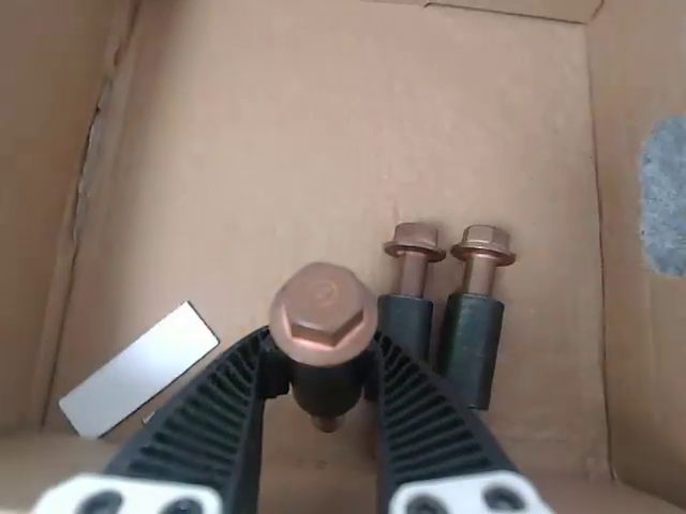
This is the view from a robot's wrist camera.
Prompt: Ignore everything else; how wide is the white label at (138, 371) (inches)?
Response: I'd put it at 0.7 inches.

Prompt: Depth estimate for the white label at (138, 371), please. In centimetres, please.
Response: The camera is 15.8 centimetres from the white label at (138, 371).

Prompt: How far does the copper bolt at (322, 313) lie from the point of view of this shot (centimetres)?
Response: That's 9.7 centimetres.

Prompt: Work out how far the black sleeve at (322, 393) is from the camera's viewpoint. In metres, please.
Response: Close to 0.117 metres.

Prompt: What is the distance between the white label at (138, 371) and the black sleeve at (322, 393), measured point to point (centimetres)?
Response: Estimated: 7.5 centimetres.

